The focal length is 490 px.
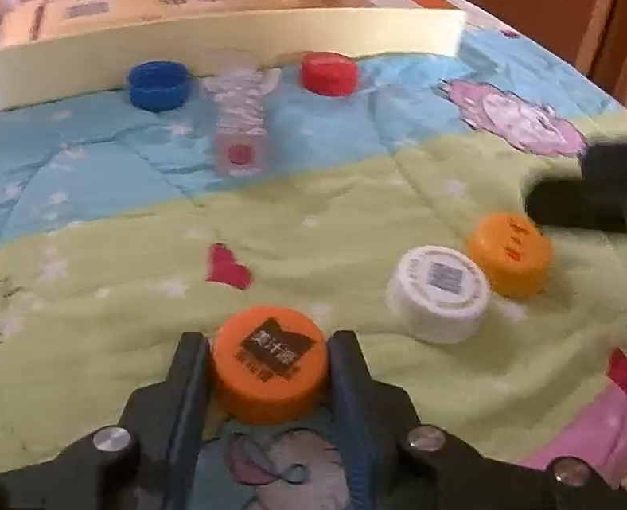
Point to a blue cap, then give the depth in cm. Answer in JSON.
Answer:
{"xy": [158, 84], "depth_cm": 21.0}

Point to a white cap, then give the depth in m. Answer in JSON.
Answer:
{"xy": [439, 294], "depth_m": 0.137}

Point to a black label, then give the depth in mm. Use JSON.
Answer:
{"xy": [270, 364], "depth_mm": 116}

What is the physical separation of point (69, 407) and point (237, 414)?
0.044 meters

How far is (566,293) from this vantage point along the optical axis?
15.8 centimetres

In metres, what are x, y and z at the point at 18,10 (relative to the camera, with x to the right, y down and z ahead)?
(-0.217, -0.180, 0.282)

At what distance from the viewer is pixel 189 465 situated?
8.5 cm

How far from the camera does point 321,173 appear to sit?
0.619 feet

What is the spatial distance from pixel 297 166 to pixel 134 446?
13.5cm

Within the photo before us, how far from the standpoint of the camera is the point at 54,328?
0.126 metres

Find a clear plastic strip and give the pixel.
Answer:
(242, 118)

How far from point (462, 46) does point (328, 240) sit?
0.221 meters

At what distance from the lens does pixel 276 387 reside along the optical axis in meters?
0.112

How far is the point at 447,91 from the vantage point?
254 millimetres

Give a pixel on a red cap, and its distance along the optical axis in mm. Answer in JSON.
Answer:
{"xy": [329, 72], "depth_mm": 229}

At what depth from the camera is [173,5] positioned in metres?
0.294

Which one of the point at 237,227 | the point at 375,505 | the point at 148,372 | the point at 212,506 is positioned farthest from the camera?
the point at 237,227

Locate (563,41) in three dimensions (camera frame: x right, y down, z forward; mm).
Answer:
(359, -289, 575)

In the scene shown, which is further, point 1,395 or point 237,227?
point 237,227

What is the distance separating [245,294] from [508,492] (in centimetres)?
9.6

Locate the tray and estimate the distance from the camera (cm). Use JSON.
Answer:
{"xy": [196, 46], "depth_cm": 22.2}

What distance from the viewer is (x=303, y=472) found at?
0.110 meters

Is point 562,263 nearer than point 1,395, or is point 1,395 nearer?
point 1,395
